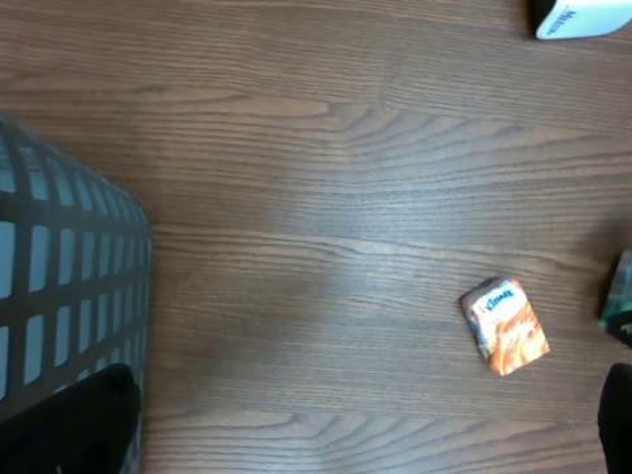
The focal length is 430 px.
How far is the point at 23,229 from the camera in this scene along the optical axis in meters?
0.166

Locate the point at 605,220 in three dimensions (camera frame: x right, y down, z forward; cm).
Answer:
(28.3, -1.6, 39.7)

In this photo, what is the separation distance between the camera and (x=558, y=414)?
1.294ft

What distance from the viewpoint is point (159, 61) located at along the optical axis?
39.4 cm

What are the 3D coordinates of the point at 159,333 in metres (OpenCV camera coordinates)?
(-0.138, 0.086, 0.391)

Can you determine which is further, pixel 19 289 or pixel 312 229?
pixel 312 229

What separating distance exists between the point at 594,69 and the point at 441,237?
0.749 feet

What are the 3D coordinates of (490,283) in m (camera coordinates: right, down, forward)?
(0.166, 0.044, 0.394)

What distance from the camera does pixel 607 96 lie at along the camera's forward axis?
0.400 metres

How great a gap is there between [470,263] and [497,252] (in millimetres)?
28

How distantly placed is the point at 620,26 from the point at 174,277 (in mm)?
475

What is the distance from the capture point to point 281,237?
393mm

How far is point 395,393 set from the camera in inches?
15.46

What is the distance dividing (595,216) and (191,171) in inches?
15.21

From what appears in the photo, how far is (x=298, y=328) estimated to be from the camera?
0.392m

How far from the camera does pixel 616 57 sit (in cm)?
40.1

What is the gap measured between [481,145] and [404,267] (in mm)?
138

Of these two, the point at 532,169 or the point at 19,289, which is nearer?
the point at 19,289

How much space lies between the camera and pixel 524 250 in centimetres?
39.6

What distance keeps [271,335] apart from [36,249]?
0.242m
